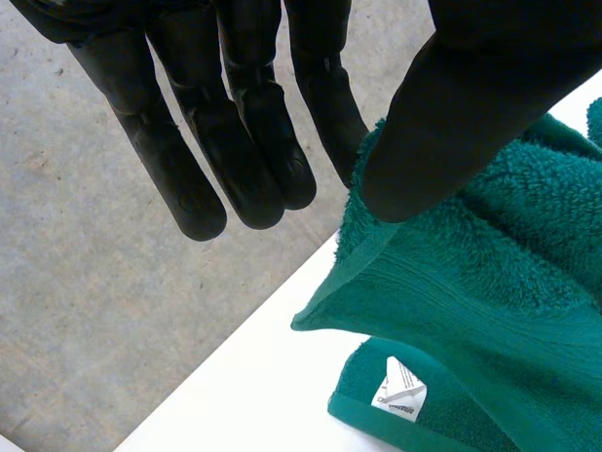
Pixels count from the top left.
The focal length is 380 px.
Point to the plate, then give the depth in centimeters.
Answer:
Not found
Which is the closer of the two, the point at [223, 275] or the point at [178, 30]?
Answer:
point at [178, 30]
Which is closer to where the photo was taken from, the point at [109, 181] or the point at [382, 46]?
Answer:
point at [109, 181]
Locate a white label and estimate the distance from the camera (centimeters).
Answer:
[399, 389], 30 cm
